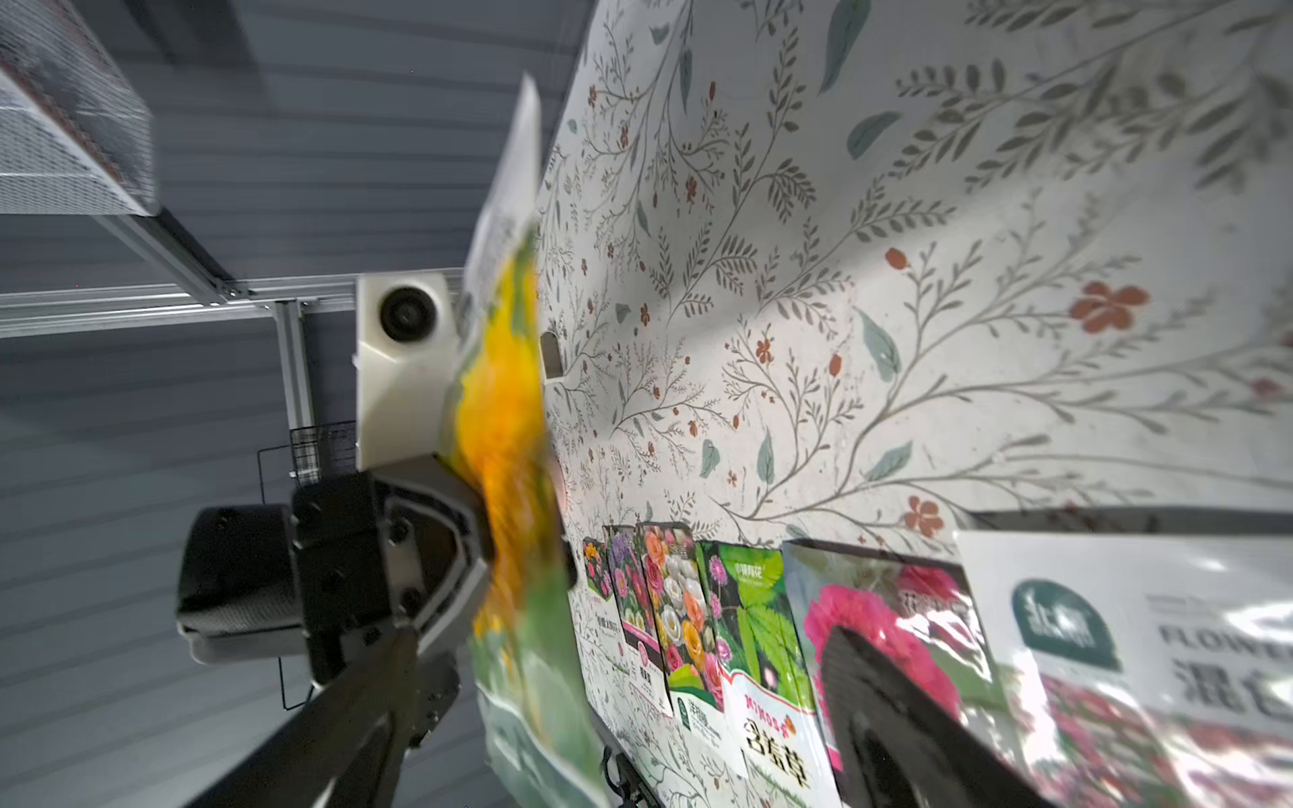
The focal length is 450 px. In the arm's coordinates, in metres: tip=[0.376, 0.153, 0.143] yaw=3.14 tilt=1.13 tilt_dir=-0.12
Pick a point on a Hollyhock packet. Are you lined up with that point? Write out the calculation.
Hollyhock packet: pixel (900, 598)
Going straight down, the gripper lands at: (1011, 494)
Offset right in the picture ≈ -0.024 m
Offset up in the picture ≈ -0.060 m
Picture right, in the arm's axes = (cos(yaw), sin(yaw)) = (cos(3.14), sin(3.14)) = (-1.000, 0.002)
Picture up, in the arm's axes = (-sin(yaw), cos(yaw)) = (-0.002, -1.000)
Move = offset right * picture right + offset up * picture up = -0.024 * (-1.000, 0.002) + (-0.060) * (-0.002, -1.000) = (0.024, 0.060) m
Target = tip + move = (0.376, 0.153) + (0.024, 0.060) = (0.400, 0.213) m
Length of the move = sqrt(0.024^2 + 0.060^2) = 0.065 m
Lined up (within 0.02 m)? 0.065 >= 0.02, so no
